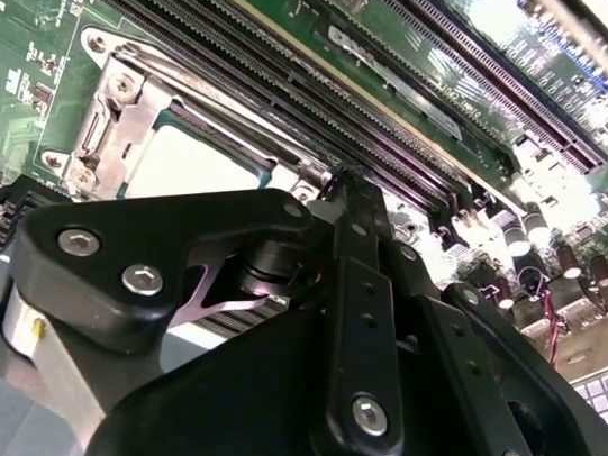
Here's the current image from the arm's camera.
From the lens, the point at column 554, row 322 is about 16.5 cm away.
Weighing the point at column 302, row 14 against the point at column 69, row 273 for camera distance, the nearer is the point at column 69, row 273.
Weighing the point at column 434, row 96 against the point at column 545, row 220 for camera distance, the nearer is the point at column 434, row 96.
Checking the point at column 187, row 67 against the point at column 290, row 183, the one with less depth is the point at column 187, row 67.
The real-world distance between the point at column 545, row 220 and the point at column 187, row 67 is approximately 14.0 cm.
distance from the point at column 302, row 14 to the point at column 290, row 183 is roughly 6.3 cm
